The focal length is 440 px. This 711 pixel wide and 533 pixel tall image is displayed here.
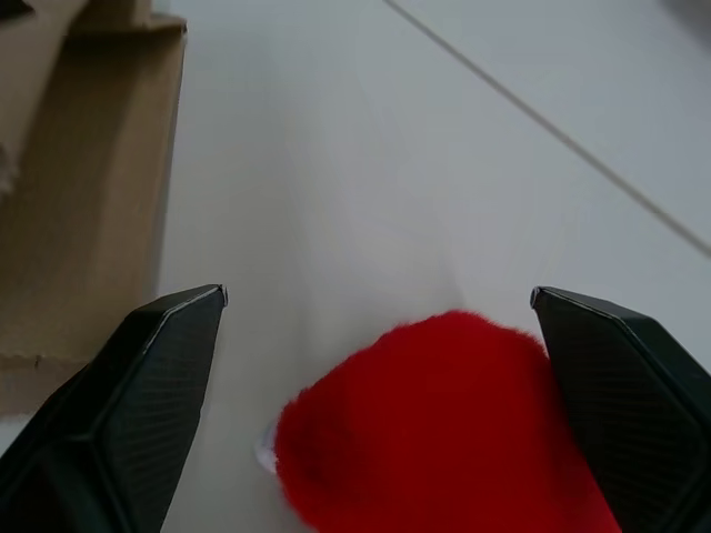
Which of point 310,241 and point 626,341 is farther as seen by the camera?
point 310,241

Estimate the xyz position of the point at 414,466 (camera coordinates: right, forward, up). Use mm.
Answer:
(11, 77, -36)

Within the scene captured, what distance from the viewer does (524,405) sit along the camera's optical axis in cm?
8.5

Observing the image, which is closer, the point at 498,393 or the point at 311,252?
the point at 498,393

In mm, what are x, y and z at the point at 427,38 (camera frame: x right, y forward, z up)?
(38, 214, 111)

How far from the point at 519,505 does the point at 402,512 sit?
2.0 centimetres

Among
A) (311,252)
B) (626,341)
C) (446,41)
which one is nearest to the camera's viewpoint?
(626,341)

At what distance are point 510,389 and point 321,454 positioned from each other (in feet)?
0.127

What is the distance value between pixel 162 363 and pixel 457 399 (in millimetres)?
53

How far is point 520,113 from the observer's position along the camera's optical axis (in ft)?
0.636

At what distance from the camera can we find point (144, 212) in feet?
0.396

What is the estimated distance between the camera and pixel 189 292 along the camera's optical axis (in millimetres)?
92

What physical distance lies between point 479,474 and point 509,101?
0.176 m

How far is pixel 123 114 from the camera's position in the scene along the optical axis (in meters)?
0.133

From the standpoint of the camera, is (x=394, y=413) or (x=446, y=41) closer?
(x=394, y=413)

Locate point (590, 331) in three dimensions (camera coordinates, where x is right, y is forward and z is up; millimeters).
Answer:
(42, 76, -12)

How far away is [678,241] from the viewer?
16.8 centimetres

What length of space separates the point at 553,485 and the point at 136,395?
71 mm

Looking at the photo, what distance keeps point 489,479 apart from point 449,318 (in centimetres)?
3.5

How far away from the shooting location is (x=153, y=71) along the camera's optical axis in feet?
0.466

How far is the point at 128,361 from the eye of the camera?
0.061 meters

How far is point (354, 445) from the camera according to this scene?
78mm

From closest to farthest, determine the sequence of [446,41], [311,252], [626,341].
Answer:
[626,341] < [311,252] < [446,41]
